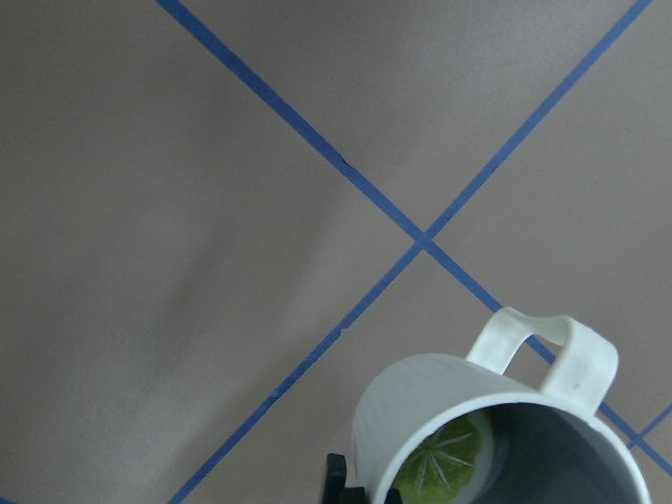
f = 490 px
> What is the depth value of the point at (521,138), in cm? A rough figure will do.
39 centimetres.
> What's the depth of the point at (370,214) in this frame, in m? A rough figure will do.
0.39 metres.
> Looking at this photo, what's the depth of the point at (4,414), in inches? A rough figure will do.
15 inches.
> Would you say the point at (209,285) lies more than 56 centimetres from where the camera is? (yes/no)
No.
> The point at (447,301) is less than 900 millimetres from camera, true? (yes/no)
Yes.
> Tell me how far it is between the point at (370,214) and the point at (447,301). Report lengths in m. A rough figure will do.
0.11 metres.
